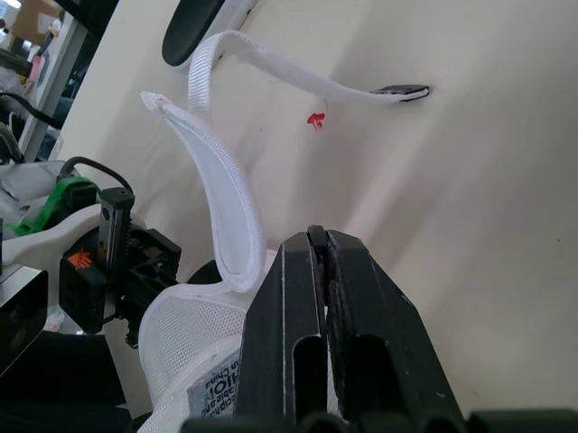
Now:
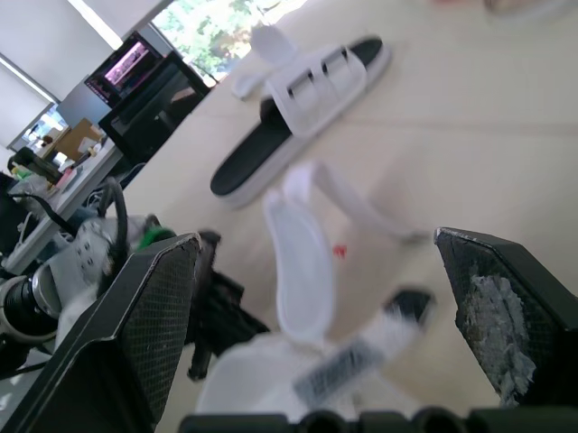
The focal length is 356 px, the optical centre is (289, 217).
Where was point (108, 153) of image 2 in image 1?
[70, 30]
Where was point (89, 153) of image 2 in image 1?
[51, 34]
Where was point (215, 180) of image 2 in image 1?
[166, 46]
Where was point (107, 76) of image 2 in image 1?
out of view
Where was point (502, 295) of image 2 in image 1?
on the gripper
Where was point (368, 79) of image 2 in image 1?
out of view
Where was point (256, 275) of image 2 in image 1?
hidden
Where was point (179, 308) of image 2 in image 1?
on the gripper
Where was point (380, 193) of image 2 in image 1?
[366, 31]
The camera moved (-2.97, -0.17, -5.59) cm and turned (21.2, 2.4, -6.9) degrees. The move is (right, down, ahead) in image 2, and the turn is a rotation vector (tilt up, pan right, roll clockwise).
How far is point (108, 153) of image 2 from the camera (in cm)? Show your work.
Same point in image 1: (70, 30)
Lens distortion: small
Corrected for the turn = (70, 30) rotated by (-21.2, -2.4, 6.9) degrees = (92, 151)
Disparity in x = 92 - 108 = -16 px
Pixels from centre = 92 - 289 = -197 px
Depth = (focal length * move right - pixels from centre * move ahead) / disparity = (356 * (-2.97) - (-197) * (-5.59)) / (-16) = (-1057.32 - 1101.23) / (-16) = -2158.55 / (-16) = 134.9 cm
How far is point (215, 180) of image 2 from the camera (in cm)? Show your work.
Same point in image 1: (166, 46)
Lens distortion: small
Corrected for the turn = (166, 46) rotated by (-21.2, -2.4, 6.9) degrees = (175, 175)
Disparity in x = 175 - 215 = -40 px
Pixels from centre = 175 - 289 = -114 px
Depth = (focal length * move right - pixels from centre * move ahead) / disparity = (356 * (-2.97) - (-114) * (-5.59)) / (-40) = (-1057.32 - 637.26) / (-40) = -1694.58 / (-40) = 42.4 cm
